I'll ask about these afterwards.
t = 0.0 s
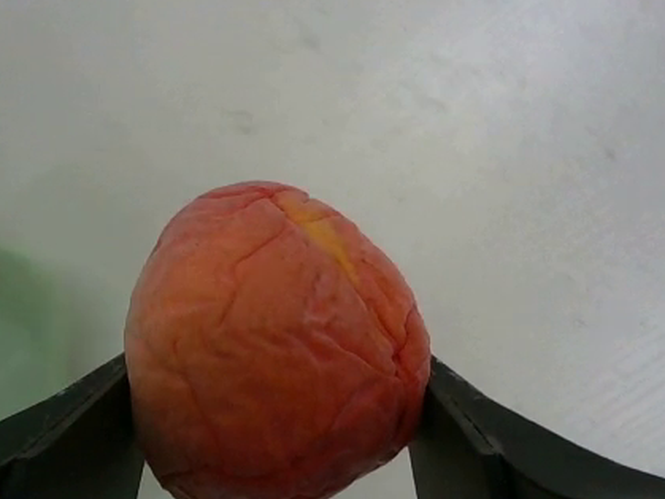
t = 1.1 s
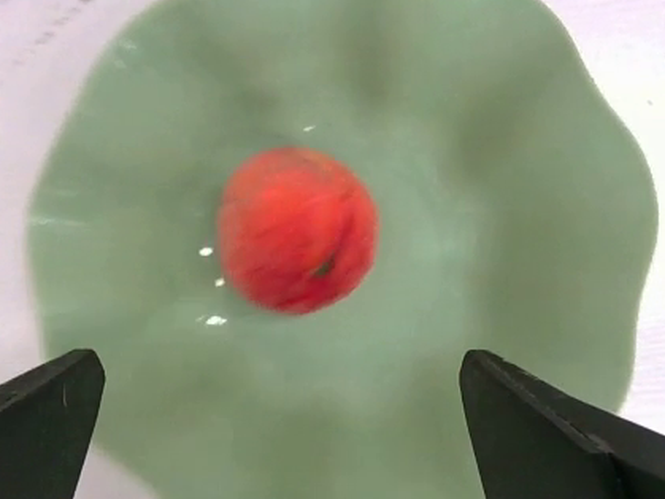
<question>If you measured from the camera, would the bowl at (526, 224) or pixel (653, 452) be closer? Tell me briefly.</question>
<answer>Pixel (653, 452) is closer.</answer>
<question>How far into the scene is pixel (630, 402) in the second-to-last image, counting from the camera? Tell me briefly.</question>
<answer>25.7 centimeters.</answer>
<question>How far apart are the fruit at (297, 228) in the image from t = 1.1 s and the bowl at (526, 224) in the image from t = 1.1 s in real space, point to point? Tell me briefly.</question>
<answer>Just about 10.0 centimeters.</answer>
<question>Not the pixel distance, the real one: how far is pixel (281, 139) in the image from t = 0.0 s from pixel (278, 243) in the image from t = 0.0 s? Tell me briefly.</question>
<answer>Around 15.6 centimeters.</answer>
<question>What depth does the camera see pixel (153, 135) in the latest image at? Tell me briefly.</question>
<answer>Close to 25.9 centimeters.</answer>
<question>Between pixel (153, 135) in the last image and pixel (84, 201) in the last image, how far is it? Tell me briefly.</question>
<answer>They're about 3.9 centimeters apart.</answer>
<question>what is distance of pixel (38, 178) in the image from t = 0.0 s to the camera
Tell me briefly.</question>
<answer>Pixel (38, 178) in the image from t = 0.0 s sits about 27.0 centimeters away.</answer>
